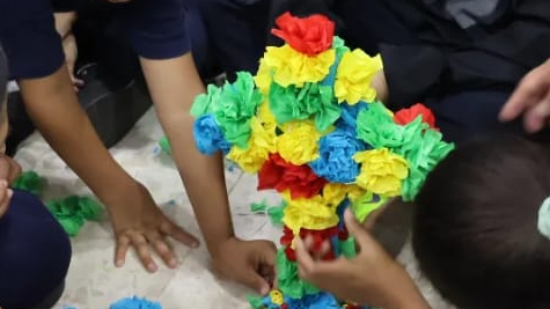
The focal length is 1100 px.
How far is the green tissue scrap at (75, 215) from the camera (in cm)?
167.4
